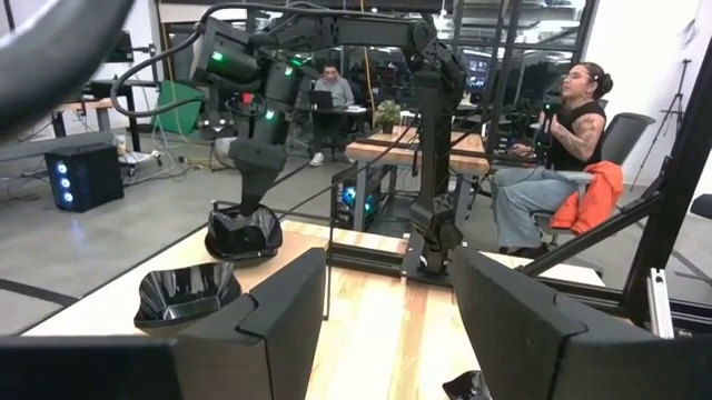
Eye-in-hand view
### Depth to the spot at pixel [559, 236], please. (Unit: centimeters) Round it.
Its depth is about 235 cm.

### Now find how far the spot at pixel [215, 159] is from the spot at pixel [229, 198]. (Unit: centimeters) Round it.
My estimate is 102 cm.

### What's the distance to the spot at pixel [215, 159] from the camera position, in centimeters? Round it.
The camera is 423 cm from the spot at pixel [215, 159].

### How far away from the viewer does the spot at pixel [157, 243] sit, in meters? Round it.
The camera is 2.53 m from the spot at pixel [157, 243].

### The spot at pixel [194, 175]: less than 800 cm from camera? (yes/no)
Yes

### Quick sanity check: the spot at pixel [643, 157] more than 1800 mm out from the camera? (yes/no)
Yes

